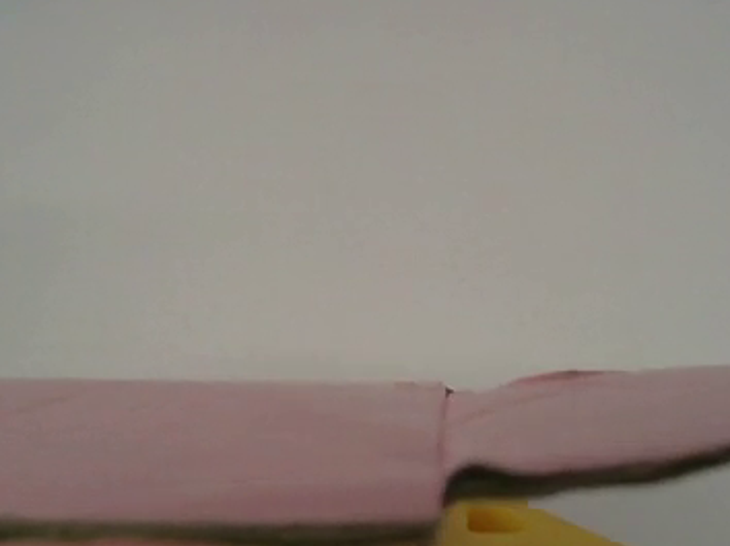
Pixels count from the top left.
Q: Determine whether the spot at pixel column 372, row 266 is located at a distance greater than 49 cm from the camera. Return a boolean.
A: false
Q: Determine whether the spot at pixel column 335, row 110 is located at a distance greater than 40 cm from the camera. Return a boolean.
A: false
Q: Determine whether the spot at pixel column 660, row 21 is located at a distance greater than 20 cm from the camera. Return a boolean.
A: true
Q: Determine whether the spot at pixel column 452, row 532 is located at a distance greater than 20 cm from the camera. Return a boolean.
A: false
